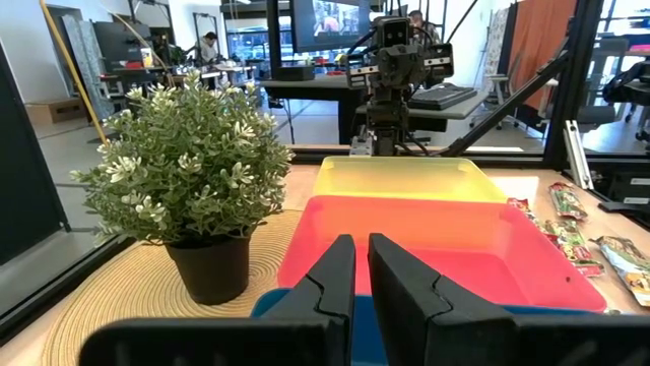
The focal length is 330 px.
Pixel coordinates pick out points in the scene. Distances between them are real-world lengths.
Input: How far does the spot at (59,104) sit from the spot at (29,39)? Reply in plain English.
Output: A straight line from the spot at (29,39) to the spot at (59,104) would be 79 centimetres long.
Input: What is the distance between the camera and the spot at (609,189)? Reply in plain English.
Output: The spot at (609,189) sits 69 centimetres from the camera.
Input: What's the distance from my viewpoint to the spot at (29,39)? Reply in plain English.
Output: The z-distance from the camera to the spot at (29,39) is 391 centimetres.
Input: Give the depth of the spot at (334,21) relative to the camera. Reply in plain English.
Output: As far as I can tell, the spot at (334,21) is 127 centimetres from the camera.
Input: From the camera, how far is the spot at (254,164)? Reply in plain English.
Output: In camera coordinates, the spot at (254,164) has a depth of 30 centimetres.
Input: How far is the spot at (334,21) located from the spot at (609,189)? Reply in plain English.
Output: From the spot at (334,21) to the spot at (609,189) it is 104 centimetres.
